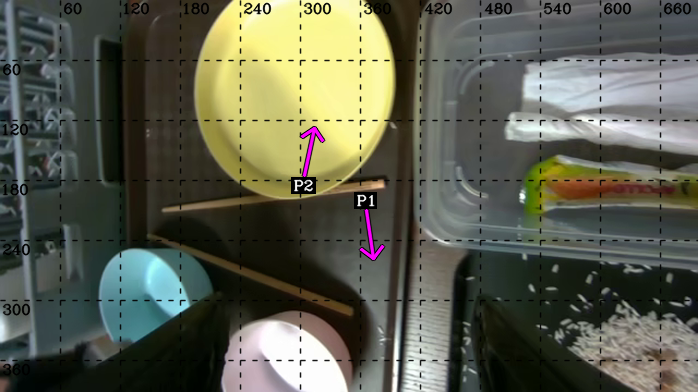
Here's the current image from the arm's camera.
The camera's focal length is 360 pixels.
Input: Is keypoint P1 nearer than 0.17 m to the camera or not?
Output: No.
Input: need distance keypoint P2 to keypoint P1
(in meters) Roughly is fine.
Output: I'd say 0.12 m.
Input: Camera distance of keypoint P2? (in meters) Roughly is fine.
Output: It's 0.31 m away.
